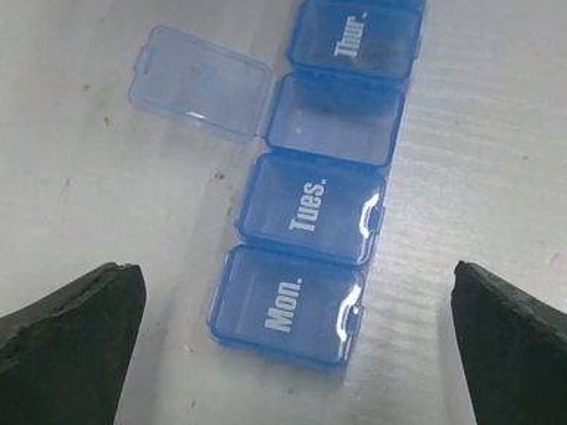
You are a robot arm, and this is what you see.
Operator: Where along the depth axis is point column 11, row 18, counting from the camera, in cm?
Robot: Roughly 22.5 cm
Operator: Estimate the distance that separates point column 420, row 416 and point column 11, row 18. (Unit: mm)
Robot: Roughly 207 mm
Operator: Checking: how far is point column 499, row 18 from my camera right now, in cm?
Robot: Roughly 19.8 cm
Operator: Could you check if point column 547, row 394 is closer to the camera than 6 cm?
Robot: No
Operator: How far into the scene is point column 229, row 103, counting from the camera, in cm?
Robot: Roughly 19.4 cm
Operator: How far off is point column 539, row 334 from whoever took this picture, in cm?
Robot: Roughly 9.4 cm
